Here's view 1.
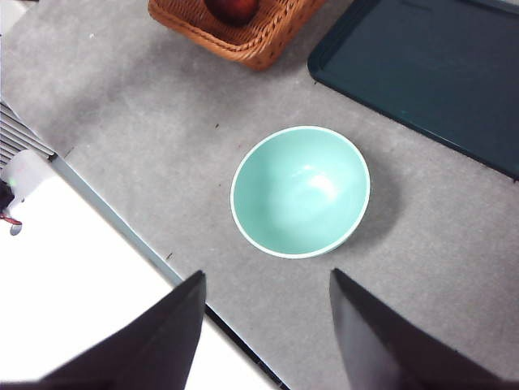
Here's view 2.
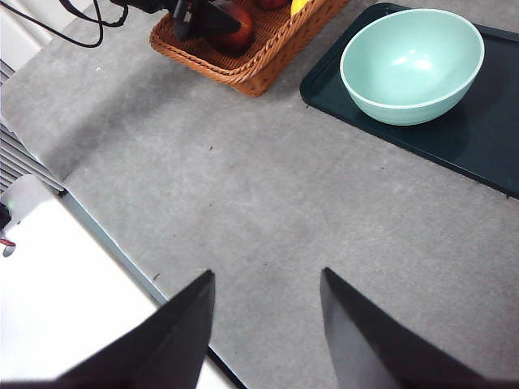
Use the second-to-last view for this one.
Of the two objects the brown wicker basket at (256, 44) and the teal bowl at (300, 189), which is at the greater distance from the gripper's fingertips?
The brown wicker basket

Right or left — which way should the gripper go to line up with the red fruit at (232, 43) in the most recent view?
Left

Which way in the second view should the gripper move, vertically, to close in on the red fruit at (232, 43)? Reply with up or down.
Up

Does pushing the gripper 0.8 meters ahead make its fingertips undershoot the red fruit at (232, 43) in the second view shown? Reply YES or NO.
NO

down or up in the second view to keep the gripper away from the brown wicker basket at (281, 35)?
Down

